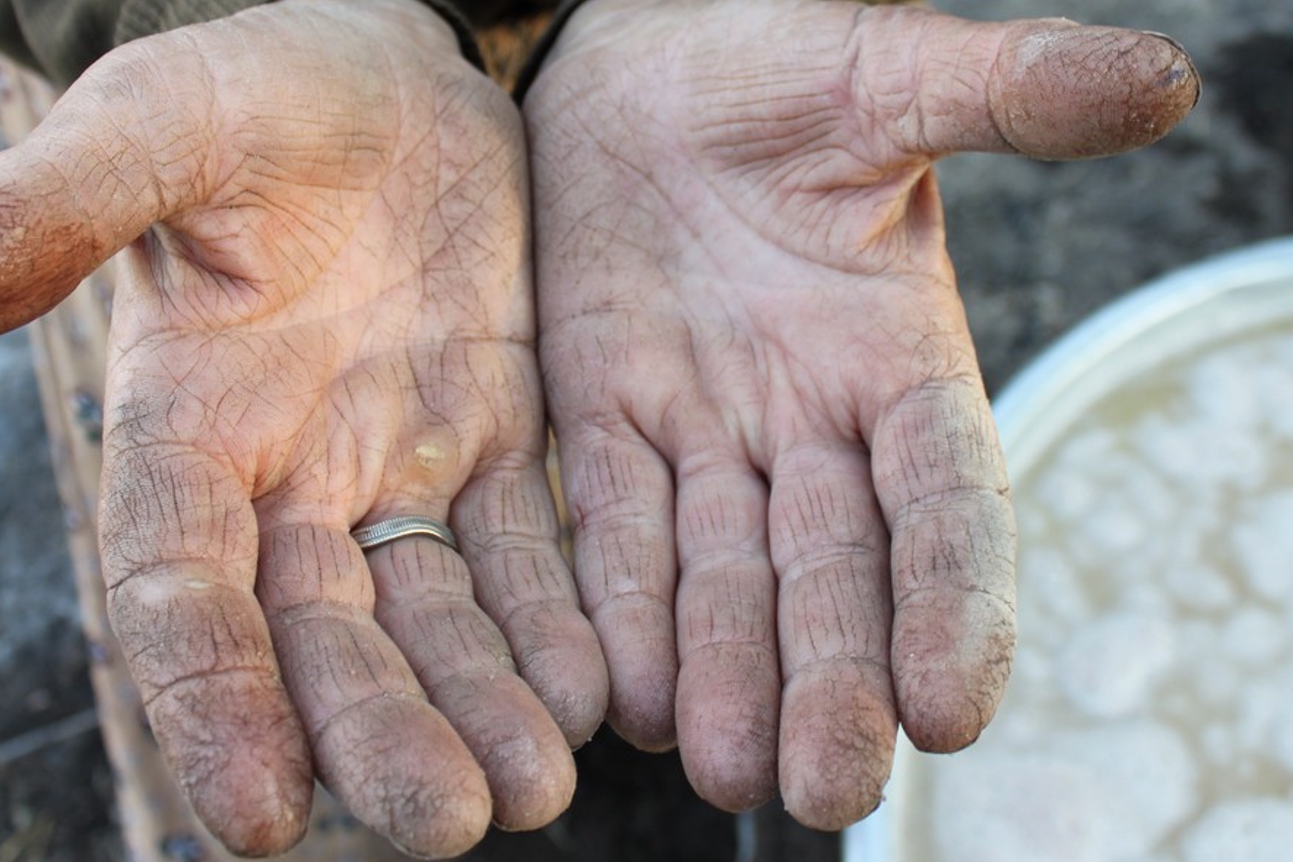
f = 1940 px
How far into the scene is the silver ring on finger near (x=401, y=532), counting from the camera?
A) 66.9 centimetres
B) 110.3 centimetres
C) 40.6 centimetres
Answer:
C) 40.6 centimetres
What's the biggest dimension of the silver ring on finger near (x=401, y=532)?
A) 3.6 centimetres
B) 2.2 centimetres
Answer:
B) 2.2 centimetres
